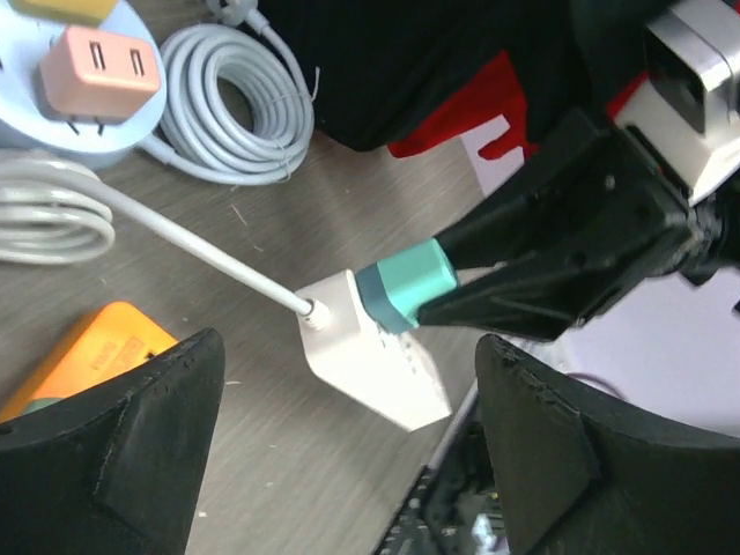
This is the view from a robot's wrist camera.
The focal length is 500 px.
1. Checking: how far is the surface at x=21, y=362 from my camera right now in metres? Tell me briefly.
0.228m from the camera.
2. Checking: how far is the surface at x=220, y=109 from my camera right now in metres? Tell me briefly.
0.295m from the camera.
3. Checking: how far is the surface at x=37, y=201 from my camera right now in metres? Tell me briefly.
0.214m from the camera.
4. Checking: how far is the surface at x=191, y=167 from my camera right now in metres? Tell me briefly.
0.297m from the camera.
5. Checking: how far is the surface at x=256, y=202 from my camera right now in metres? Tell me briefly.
0.358m from the camera.
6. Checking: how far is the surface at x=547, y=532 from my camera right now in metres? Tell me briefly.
0.092m from the camera.
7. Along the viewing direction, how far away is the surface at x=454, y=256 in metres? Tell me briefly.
Maybe 0.274m.
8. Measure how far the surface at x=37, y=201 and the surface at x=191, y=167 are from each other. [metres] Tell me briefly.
Estimated: 0.097m.
